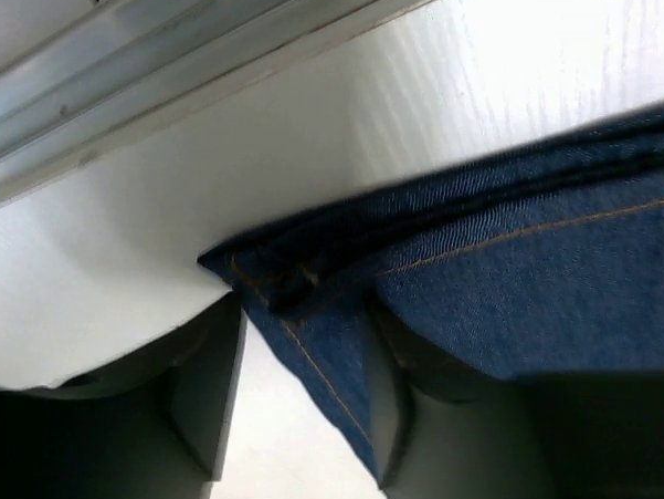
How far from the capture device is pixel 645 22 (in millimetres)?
95

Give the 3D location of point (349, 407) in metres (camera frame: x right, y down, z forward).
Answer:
(0.008, 0.071, 0.193)

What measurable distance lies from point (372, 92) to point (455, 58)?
2.0 centimetres

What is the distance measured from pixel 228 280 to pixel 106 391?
0.08 metres

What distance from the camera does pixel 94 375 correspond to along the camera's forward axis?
0.08 meters

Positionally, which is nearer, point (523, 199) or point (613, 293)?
point (523, 199)

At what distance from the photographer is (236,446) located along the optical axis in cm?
25.3

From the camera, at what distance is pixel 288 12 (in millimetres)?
101

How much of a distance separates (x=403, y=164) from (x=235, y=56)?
0.170 feet

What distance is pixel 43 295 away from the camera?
0.538 feet

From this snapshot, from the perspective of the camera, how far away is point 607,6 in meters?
0.09

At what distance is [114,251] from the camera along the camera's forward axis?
14.6cm

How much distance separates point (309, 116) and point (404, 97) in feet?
0.08

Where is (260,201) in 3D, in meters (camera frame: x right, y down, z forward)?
(-0.022, -0.014, 0.130)

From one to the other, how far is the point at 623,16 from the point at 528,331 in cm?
10.2

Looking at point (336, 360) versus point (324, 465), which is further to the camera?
point (324, 465)

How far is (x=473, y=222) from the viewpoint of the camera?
0.411 feet

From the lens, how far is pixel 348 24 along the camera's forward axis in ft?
0.32

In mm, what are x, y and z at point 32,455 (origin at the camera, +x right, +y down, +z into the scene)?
(-33, 23, 46)

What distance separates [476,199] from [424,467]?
80mm

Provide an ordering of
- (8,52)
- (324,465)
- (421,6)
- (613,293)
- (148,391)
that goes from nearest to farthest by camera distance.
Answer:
(148,391) < (421,6) < (8,52) < (613,293) < (324,465)

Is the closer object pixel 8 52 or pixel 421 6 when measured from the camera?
pixel 421 6

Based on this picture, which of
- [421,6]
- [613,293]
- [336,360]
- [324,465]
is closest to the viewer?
[421,6]
